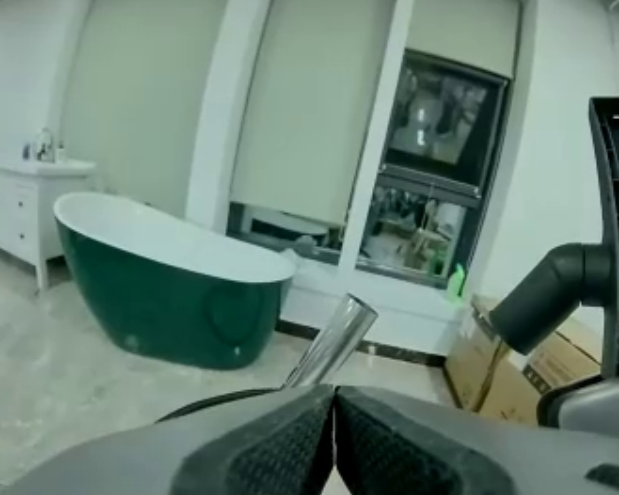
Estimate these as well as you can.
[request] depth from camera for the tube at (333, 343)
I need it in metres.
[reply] Roughly 0.221 metres.
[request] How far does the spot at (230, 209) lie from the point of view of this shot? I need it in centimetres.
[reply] 191.8 centimetres, roughly.
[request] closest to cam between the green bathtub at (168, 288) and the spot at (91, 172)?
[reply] Should be the green bathtub at (168, 288).
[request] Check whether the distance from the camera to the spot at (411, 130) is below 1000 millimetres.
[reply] No
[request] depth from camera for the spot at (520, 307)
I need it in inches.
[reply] Roughly 5.4 inches.
